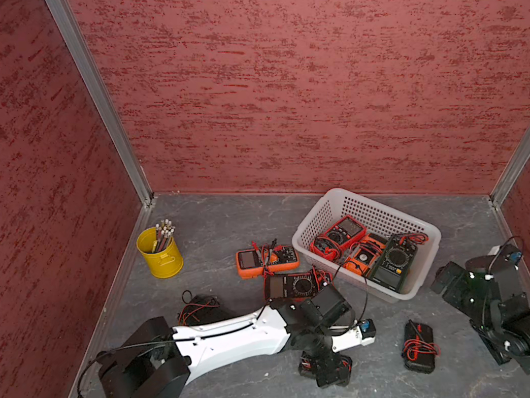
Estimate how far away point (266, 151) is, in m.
1.130
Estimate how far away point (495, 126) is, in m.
1.068
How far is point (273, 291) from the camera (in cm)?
97.9
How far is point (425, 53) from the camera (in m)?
0.895
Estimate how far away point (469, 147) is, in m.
1.124
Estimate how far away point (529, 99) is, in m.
1.003
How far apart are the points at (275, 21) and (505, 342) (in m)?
0.790
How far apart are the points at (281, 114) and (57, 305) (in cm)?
72.3
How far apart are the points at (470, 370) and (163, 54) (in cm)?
106.4
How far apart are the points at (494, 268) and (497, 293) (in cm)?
4.0
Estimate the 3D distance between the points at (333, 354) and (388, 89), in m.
0.684
